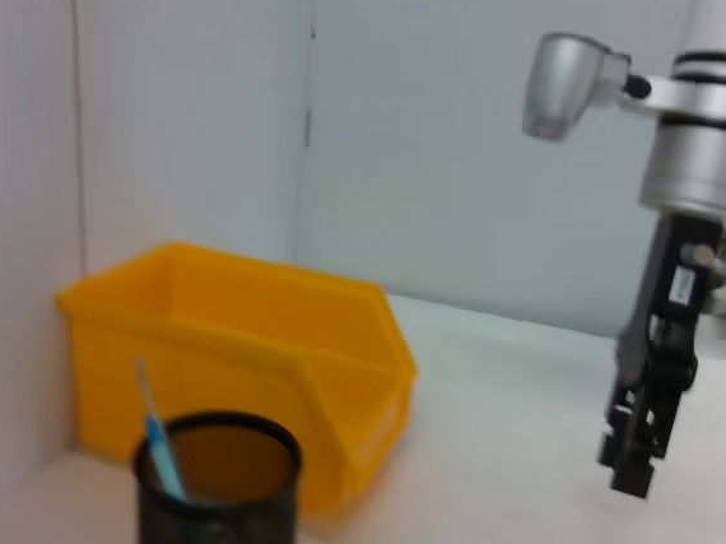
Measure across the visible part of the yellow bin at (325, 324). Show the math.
Physical span: about 23.9 cm
Opposite edges: (73, 339), (407, 413)
Apparent span = sqrt((407 - 73)^2 + (413 - 339)^2) = 342 px
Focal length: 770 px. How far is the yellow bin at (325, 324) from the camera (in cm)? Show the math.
Distance = focal length * physical span / apparent span = 770 * 23.9 / 342 = 53.8 cm
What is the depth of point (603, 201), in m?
0.795
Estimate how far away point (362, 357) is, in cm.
57.7
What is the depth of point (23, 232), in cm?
47.7
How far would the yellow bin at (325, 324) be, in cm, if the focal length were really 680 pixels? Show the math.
Distance = focal length * physical span / apparent span = 680 * 23.9 / 342 = 47.5 cm
